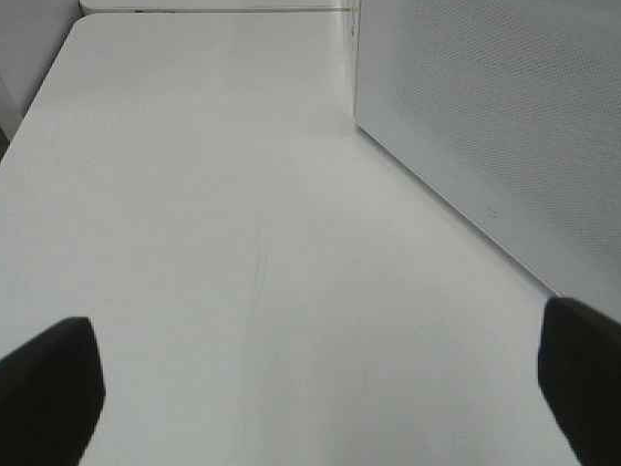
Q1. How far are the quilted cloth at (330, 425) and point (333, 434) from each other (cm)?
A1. quilted cloth not visible

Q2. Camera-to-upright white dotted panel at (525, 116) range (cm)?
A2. 35.8 cm

